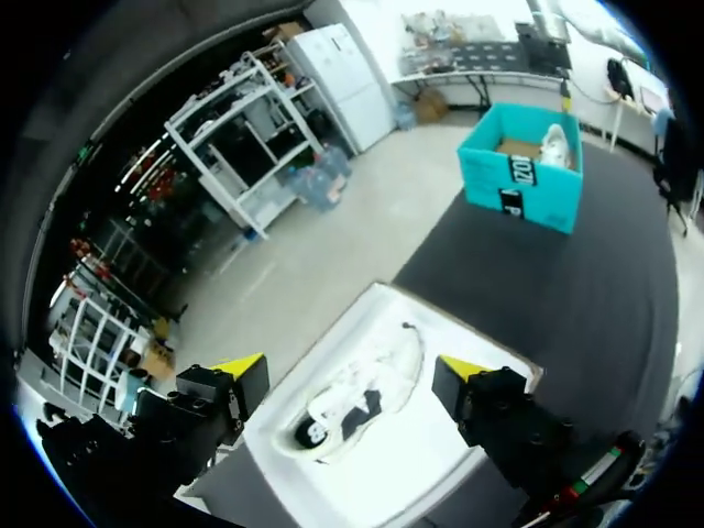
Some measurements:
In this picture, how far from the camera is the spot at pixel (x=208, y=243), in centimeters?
approximately 354.4 centimeters
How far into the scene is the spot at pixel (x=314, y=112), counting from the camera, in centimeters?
approximately 233.3 centimeters
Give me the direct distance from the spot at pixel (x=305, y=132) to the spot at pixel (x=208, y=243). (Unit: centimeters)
approximately 262.0 centimeters
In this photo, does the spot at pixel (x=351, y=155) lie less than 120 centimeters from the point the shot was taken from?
no
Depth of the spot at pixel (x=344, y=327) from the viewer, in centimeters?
approximately 36.6 centimeters
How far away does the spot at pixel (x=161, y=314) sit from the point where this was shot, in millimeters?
approximately 2309 millimeters
